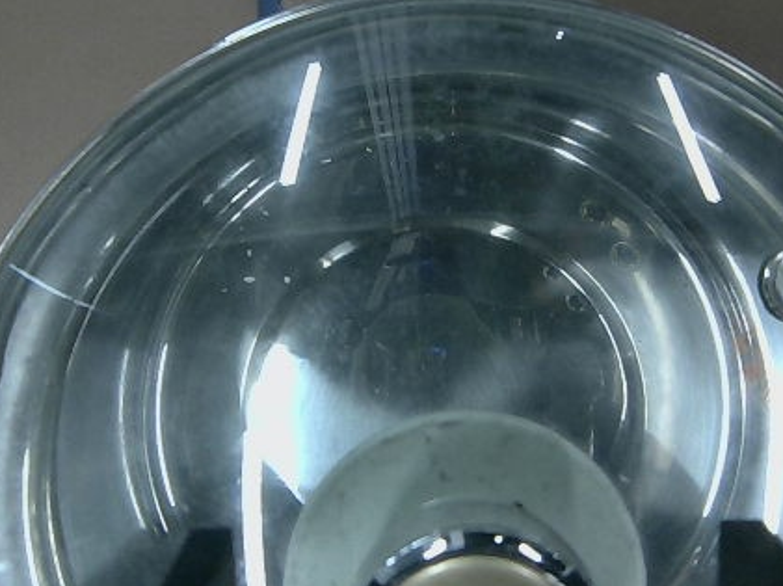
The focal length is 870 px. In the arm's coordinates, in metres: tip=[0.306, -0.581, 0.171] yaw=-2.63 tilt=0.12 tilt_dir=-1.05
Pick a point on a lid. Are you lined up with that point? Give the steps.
Lid: at (423, 198)
Spot straight below the gripper: (471, 547)
Error right in the image ≈ -0.006 m
Error up in the image ≈ 0.071 m
Image right, in the arm's axes = (cos(yaw), sin(yaw)) = (cos(-2.63), sin(-2.63)) = (-0.872, -0.490)
Image up, in the arm's axes = (-sin(yaw), cos(yaw)) = (0.490, -0.872)
Move = error right × image right + error up × image up = -0.006 × (-0.872, -0.490) + 0.071 × (0.490, -0.872) = (0.040, -0.059) m
New position = tip + move = (0.306, -0.581) + (0.040, -0.059) = (0.346, -0.640) m
Length of the move = √(0.040² + (-0.059)²) = 0.071 m
Lined up (within 0.02 m)? 0.071 ≥ 0.02, so no
